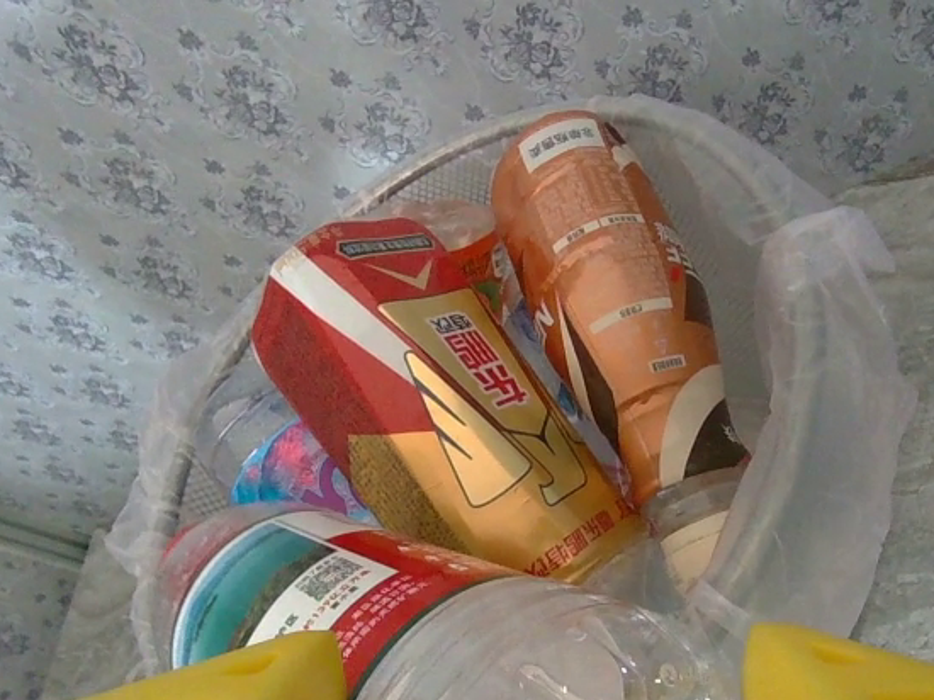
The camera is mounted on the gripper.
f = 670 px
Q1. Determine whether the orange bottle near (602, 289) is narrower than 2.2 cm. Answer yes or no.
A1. no

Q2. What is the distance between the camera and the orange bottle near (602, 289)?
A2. about 20.1 cm

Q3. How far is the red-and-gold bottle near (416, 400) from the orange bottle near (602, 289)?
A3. about 6.4 cm

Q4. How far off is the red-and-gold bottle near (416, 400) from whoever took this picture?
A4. about 18.9 cm

